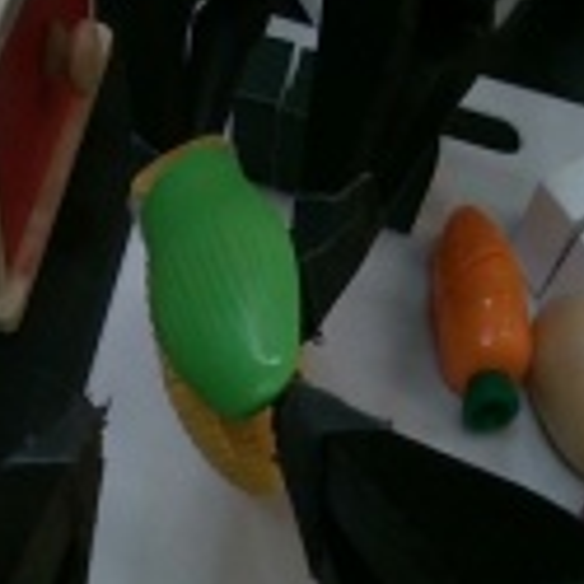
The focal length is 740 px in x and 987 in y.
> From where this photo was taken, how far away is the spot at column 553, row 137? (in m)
0.452 meters
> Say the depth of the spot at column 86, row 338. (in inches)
12.1 inches
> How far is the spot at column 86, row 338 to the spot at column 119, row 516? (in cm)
6.4 centimeters
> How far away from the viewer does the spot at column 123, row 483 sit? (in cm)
28.1 centimeters
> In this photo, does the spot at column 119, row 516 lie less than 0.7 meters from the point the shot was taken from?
yes
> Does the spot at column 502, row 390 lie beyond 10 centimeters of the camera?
yes
